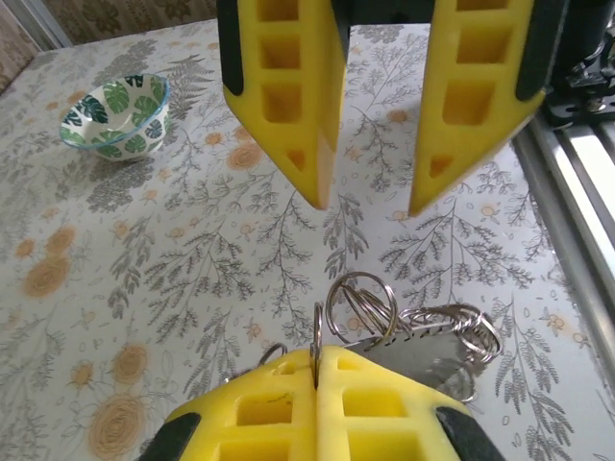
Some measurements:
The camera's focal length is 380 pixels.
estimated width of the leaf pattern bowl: 11.8 cm
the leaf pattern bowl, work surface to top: 5.4 cm
